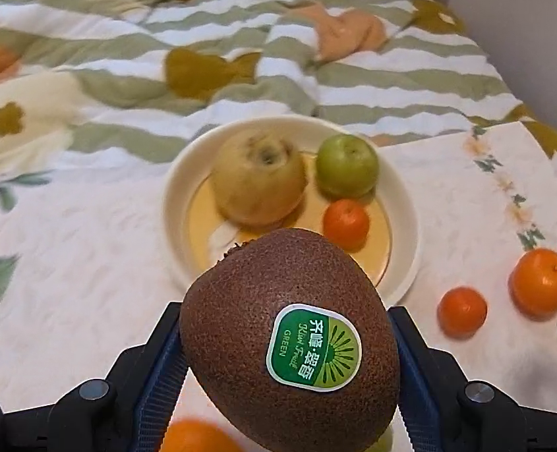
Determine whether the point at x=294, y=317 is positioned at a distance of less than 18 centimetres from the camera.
yes

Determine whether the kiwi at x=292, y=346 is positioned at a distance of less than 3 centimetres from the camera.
no

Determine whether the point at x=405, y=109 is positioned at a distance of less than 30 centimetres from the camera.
no

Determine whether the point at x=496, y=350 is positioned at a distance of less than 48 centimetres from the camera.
yes

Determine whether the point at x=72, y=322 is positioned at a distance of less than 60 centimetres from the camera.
yes

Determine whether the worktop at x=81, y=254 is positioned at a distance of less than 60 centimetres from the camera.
yes

